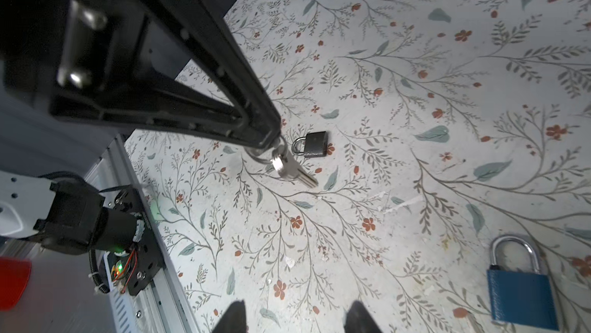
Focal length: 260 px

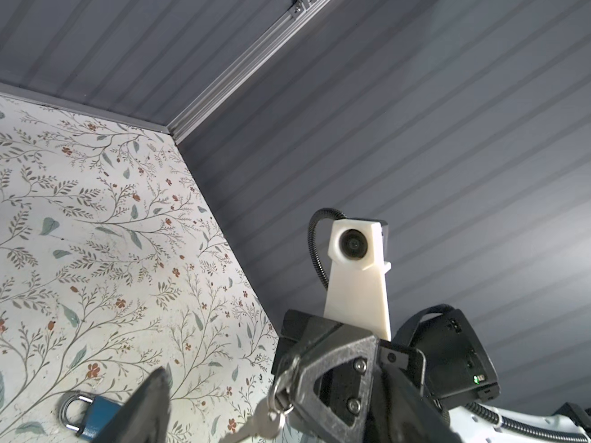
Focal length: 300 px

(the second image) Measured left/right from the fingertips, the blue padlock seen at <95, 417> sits 18.5 centimetres to the left.
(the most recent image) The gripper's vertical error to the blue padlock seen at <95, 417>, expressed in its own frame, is 23.8 centimetres down.
